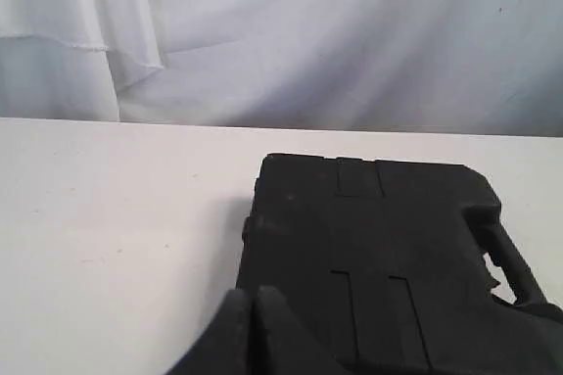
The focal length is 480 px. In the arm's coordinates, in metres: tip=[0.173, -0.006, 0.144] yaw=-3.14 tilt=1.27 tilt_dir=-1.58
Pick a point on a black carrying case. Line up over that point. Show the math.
Black carrying case: pixel (397, 293)
Spot straight below the gripper: below the picture
Error right in the picture ≈ 0.090 m
Error up in the picture ≈ 0.125 m
Picture right, in the arm's axes = (cos(yaw), sin(yaw)) = (cos(-3.14), sin(-3.14)) = (-1.000, -0.002)
Picture up, in the arm's axes = (-sin(yaw), cos(yaw)) = (0.002, -1.000)
Move = error right × picture right + error up × picture up = 0.090 × (-1.000, -0.002) + 0.125 × (0.002, -1.000) = (-0.090, -0.125) m
New position = tip + move = (0.173, -0.006) + (-0.090, -0.125) = (0.083, -0.131) m
Length of the move = √((-0.090)² + (-0.125)²) = 0.154 m
Lined up before moving (within 0.02 m)? 0.154 ≥ 0.02, so no
